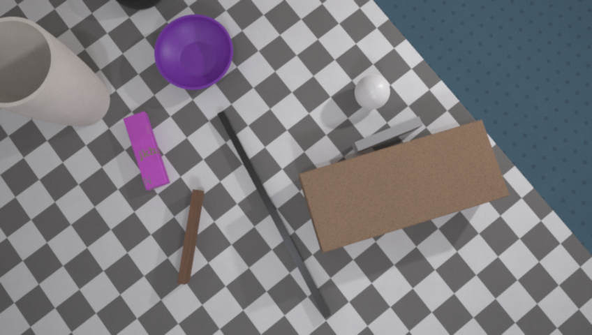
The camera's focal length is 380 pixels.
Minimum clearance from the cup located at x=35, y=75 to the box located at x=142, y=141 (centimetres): 2.5 centimeters
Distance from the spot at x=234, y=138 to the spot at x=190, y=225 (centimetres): 11.0 centimeters
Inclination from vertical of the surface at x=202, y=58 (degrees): 90°
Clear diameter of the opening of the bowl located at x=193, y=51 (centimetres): 8.6 centimeters
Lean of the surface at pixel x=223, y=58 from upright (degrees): 52°
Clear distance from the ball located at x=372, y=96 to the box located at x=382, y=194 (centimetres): 5.0 centimeters
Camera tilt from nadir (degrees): 7°
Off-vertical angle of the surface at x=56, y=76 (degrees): 0°
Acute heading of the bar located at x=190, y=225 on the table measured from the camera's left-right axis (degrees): 82°
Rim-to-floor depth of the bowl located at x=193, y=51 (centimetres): 2.0 centimeters
